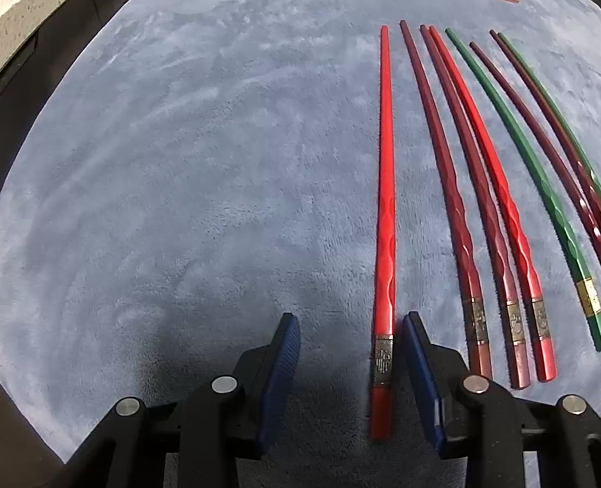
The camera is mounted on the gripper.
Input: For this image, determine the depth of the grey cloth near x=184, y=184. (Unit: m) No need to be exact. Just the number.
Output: 0.15
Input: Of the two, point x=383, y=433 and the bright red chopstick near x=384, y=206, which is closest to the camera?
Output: point x=383, y=433
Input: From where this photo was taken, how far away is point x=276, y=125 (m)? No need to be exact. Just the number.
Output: 0.16
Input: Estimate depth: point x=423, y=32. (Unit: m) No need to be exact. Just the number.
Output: 0.20
